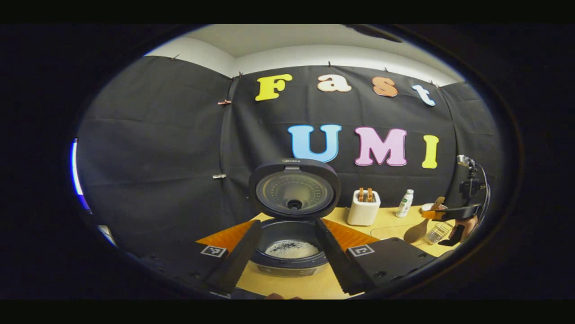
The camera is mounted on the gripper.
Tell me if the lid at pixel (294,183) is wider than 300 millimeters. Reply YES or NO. NO
